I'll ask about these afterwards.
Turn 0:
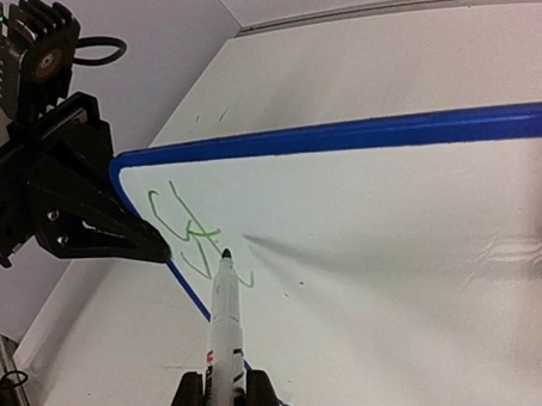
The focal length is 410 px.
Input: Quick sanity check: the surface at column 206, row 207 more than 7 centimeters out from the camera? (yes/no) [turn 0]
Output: Yes
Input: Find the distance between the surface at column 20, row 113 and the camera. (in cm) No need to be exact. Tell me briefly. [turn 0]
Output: Depth: 16 centimeters.
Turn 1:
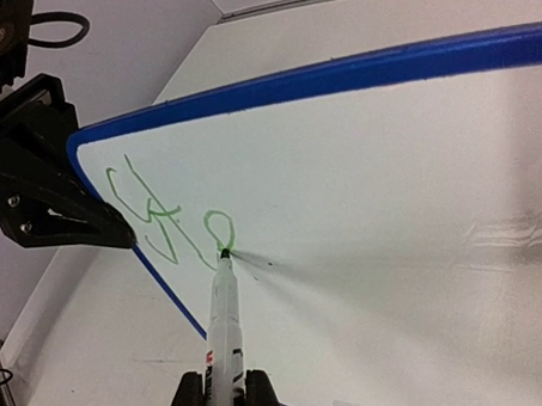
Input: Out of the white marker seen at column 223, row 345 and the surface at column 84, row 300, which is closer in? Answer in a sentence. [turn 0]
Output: Pretty sure it's the white marker seen at column 223, row 345.
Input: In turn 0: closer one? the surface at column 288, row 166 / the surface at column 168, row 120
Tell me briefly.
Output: The surface at column 288, row 166 is nearer.
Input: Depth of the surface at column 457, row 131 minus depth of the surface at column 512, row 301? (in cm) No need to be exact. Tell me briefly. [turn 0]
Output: Something like -2 centimeters.
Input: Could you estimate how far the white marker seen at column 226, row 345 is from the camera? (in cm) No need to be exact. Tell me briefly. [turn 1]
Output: Approximately 10 centimeters.
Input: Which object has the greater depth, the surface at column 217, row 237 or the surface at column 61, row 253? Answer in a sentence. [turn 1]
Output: The surface at column 61, row 253 is the more distant one.
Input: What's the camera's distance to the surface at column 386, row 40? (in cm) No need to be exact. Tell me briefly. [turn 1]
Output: That's 42 centimeters.
